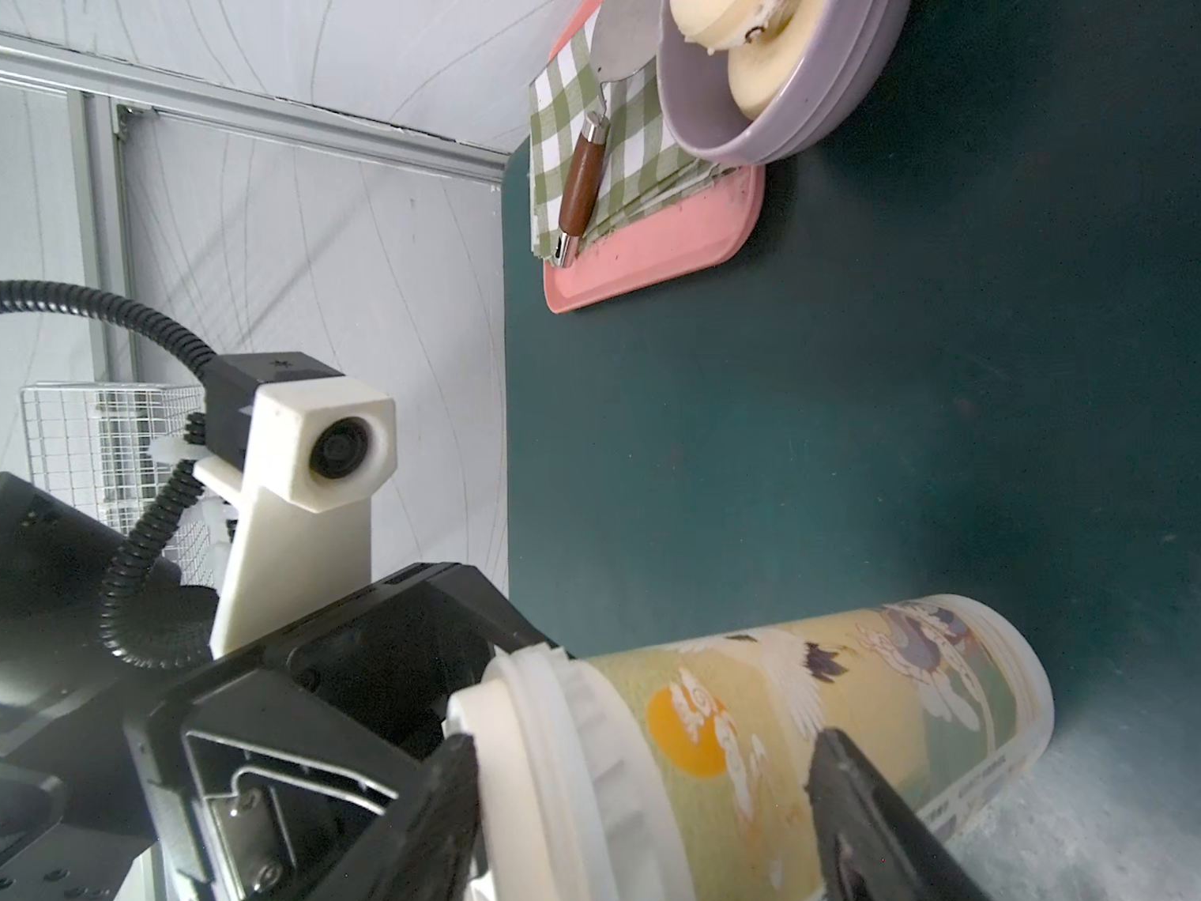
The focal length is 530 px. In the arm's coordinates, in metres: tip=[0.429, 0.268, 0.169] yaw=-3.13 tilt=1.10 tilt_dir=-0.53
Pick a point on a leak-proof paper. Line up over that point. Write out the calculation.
Leak-proof paper: pixel (612, 787)
Where the gripper would land: (663, 759)
Offset right in the image ≈ 0.000 m
Offset up in the image ≈ -0.002 m
Image right, in the arm's axes = (cos(yaw), sin(yaw)) = (cos(-3.13), sin(-3.13)) = (-1.000, -0.012)
Image up, in the arm's axes = (-sin(yaw), cos(yaw)) = (0.012, -1.000)
Move = offset right × image right + offset up × image up = 0.000 × (-1.000, -0.012) + (-0.002) × (0.012, -1.000) = (0.000, 0.002) m
Goal = tip + move = (0.429, 0.268) + (0.000, 0.002) = (0.429, 0.270) m
Length of the move = √(0.000² + 0.002²) = 0.002 m
Lined up to begin with (within 0.02 m)? 0.002 < 0.02, so yes
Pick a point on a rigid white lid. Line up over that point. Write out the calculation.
Rigid white lid: pixel (559, 780)
Where the gripper would land: (663, 759)
Offset right in the image ≈ -0.003 m
Offset up in the image ≈ 0.000 m
Image right, in the arm's axes = (cos(yaw), sin(yaw)) = (cos(-3.13), sin(-3.13)) = (-1.000, -0.012)
Image up, in the arm's axes = (-sin(yaw), cos(yaw)) = (0.012, -1.000)
Move = offset right × image right + offset up × image up = -0.003 × (-1.000, -0.012) + 0.000 × (0.012, -1.000) = (0.003, 0.000) m
Goal = tip + move = (0.429, 0.268) + (0.003, 0.000) = (0.432, 0.268) m
Length of the move = √(0.003² + 0.000²) = 0.003 m
Lined up to begin with (within 0.02 m)? 0.003 < 0.02, so yes
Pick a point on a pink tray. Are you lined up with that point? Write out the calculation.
Pink tray: pixel (649, 261)
Where the gripper would land: (663, 759)
Offset right in the image ≈ -0.234 m
Offset up in the image ≈ 0.192 m
Image right, in the arm's axes = (cos(yaw), sin(yaw)) = (cos(-3.13), sin(-3.13)) = (-1.000, -0.012)
Image up, in the arm's axes = (-sin(yaw), cos(yaw)) = (0.012, -1.000)
Move = offset right × image right + offset up × image up = -0.234 × (-1.000, -0.012) + 0.192 × (0.012, -1.000) = (0.236, -0.189) m
Goal = tip + move = (0.429, 0.268) + (0.236, -0.189) = (0.665, 0.079) m
Length of the move = √(0.236² + (-0.189)²) = 0.302 m
Lined up (within 0.02 m)? 0.302 ≥ 0.02, so no
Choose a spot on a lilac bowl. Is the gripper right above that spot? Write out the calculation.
Lilac bowl: pixel (782, 99)
Where the gripper would land: (663, 759)
Offset right in the image ≈ -0.061 m (as if seen from straight overhead; perspective puts the point's pixel right of the landing spot)
Offset up in the image ≈ 0.184 m
Image right, in the arm's axes = (cos(yaw), sin(yaw)) = (cos(-3.13), sin(-3.13)) = (-1.000, -0.012)
Image up, in the arm's axes = (-sin(yaw), cos(yaw)) = (0.012, -1.000)
Move = offset right × image right + offset up × image up = -0.061 × (-1.000, -0.012) + 0.184 × (0.012, -1.000) = (0.063, -0.183) m
Goal = tip + move = (0.429, 0.268) + (0.063, -0.183) = (0.492, 0.085) m
Length of the move = √(0.063² + (-0.183)²) = 0.194 m
Lined up (within 0.02 m)? 0.194 ≥ 0.02, so no
